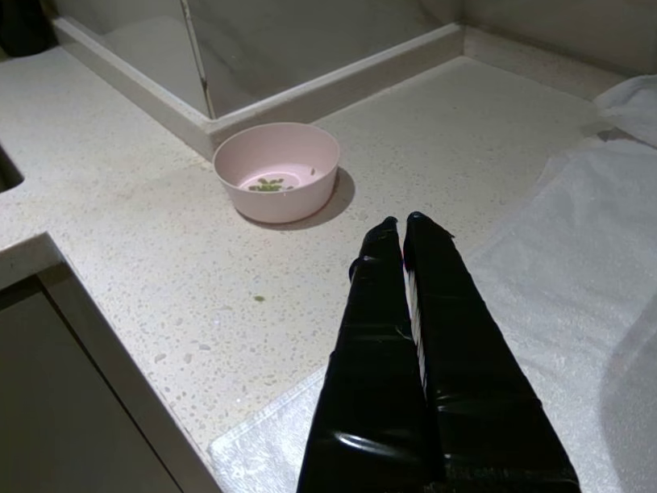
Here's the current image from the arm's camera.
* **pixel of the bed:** Not in the image
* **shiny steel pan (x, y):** No shiny steel pan in view
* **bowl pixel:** (x=276, y=171)
